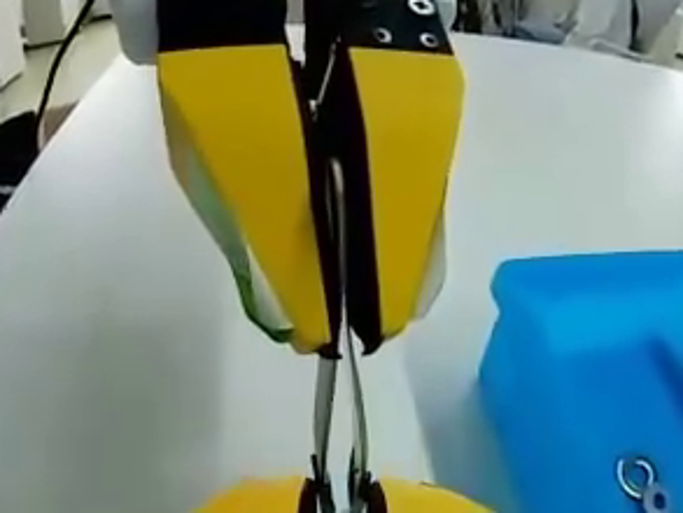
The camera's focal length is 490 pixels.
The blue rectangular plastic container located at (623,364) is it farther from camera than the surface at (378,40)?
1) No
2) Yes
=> 2)
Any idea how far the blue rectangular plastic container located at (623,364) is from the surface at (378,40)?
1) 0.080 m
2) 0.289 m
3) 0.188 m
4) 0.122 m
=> 3)
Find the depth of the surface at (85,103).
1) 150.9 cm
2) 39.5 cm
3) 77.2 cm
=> 2)
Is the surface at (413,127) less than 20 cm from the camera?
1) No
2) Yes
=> 2)
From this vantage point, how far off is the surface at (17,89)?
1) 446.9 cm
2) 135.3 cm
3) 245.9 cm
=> 3)
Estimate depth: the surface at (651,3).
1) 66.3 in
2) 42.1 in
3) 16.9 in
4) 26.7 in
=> 1)
